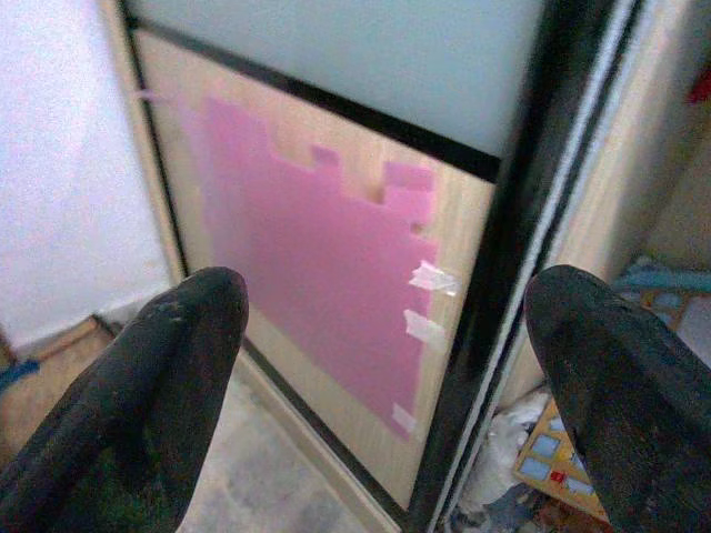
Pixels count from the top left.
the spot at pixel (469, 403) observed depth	48.6cm.
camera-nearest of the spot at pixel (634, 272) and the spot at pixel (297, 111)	The spot at pixel (297, 111).
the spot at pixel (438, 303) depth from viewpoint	45.3cm.
